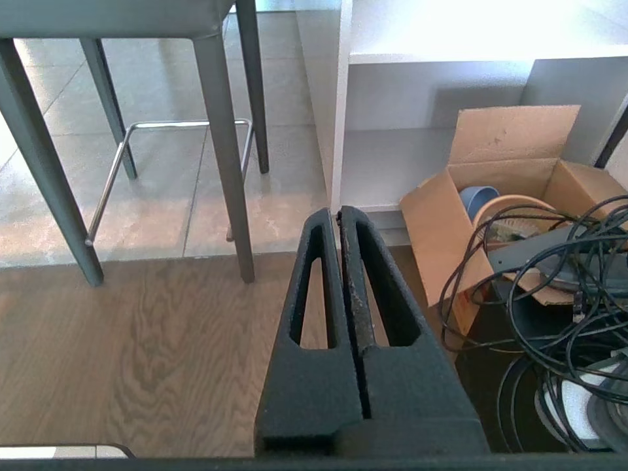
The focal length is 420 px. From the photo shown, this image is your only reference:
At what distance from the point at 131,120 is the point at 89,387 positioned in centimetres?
102.9

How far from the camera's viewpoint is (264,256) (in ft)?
3.41

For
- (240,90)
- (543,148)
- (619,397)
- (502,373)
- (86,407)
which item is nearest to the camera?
(619,397)

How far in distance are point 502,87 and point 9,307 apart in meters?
1.35

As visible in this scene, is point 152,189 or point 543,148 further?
point 152,189

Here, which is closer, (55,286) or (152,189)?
(55,286)

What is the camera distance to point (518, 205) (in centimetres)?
87.1

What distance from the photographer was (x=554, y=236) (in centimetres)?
75.0

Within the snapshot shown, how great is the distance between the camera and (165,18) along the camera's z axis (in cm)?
59.1

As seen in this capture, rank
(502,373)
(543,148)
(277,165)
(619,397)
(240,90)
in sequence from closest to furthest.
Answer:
(619,397) < (502,373) < (543,148) < (277,165) < (240,90)

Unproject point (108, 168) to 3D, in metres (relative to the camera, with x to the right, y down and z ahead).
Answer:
(-0.636, -0.209, 1.301)

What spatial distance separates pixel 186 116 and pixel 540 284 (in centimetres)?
131.8

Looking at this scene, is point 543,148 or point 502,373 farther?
point 543,148

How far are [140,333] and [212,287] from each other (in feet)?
0.60

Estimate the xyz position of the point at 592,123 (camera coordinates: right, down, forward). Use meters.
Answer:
(0.626, -0.250, 0.944)

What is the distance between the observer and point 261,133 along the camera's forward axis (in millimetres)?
1187

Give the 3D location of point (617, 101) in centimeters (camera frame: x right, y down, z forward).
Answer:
(62.7, -27.8, 86.9)

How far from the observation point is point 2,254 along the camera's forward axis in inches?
41.03

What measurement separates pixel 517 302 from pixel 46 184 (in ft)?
2.73

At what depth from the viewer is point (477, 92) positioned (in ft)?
3.84

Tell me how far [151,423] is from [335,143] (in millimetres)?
633

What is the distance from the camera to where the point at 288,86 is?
1.71 m

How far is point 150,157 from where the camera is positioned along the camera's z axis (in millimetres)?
1349
